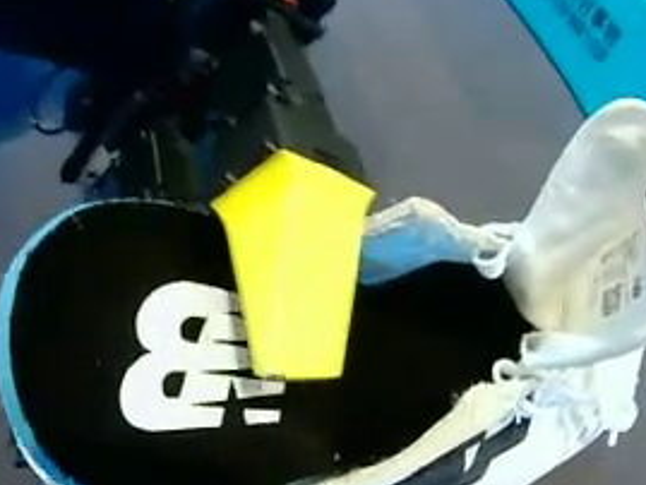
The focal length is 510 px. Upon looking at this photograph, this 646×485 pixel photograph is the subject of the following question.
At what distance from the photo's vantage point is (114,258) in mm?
82

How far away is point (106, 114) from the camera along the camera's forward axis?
5.54 inches

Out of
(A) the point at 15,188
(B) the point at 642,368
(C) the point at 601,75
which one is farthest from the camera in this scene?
(C) the point at 601,75

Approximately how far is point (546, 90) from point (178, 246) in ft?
1.441

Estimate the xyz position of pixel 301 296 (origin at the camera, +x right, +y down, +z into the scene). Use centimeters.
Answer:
(-0.4, 1.0, 8.9)

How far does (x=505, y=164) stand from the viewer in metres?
0.347

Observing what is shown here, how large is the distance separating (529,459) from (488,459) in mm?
29

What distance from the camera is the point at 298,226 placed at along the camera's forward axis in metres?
0.090

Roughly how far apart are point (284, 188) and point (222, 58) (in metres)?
0.047

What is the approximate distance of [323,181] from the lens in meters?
0.094

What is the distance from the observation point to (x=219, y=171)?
10.1cm

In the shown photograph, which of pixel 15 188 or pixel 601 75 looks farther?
pixel 601 75

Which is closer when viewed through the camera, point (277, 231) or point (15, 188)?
point (277, 231)

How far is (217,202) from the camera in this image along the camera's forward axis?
97 mm

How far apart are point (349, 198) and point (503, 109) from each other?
340mm

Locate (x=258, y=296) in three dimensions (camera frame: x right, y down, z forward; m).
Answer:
(-0.011, 0.009, 0.088)

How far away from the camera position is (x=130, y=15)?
0.399 feet
